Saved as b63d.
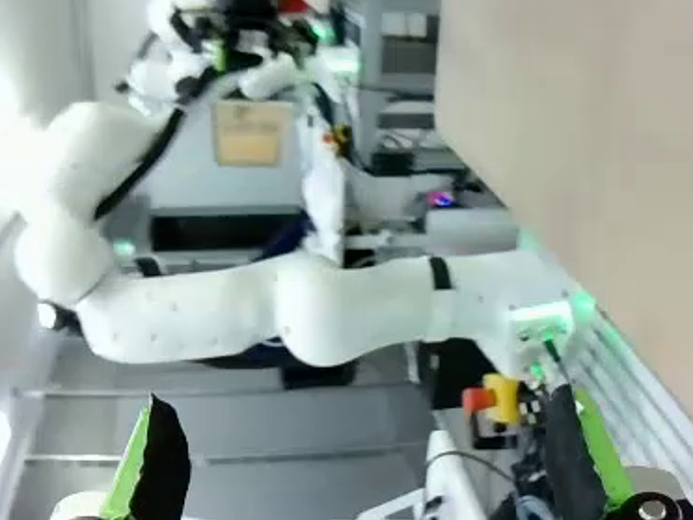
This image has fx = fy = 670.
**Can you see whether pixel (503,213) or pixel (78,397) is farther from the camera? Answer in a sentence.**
Pixel (78,397) is more distant.

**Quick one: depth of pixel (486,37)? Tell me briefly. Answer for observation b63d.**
Somewhere near 0.77 m.

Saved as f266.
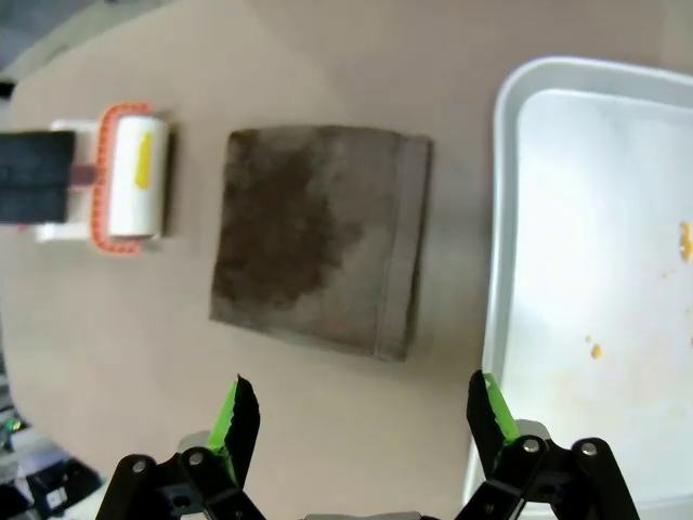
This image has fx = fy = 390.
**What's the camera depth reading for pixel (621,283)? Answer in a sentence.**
The camera is 0.23 m from pixel (621,283).

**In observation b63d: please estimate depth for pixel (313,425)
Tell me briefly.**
3.93 m or so.

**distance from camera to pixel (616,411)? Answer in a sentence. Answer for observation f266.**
Its depth is about 0.23 m.

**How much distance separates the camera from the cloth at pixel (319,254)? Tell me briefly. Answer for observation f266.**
0.29 m or so.

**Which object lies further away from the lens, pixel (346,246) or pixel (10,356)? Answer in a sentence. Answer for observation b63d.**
Pixel (10,356) lies farther out.

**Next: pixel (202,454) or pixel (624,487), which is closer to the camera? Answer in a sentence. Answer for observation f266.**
The closer one is pixel (624,487).

